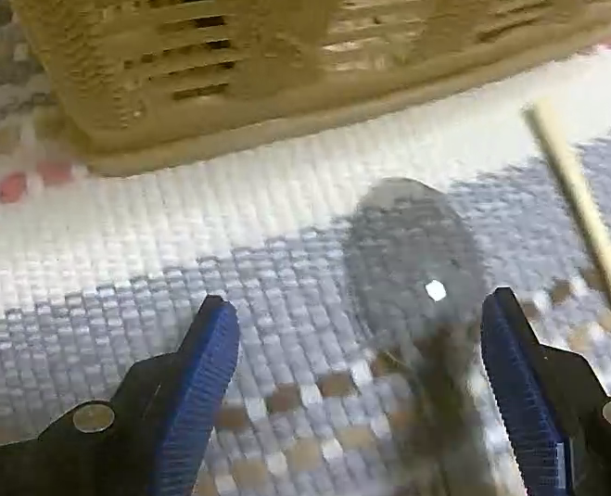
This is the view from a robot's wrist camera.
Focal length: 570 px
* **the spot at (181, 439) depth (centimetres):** 8.8
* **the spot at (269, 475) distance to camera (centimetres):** 12.4
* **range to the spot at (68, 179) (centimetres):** 13.5
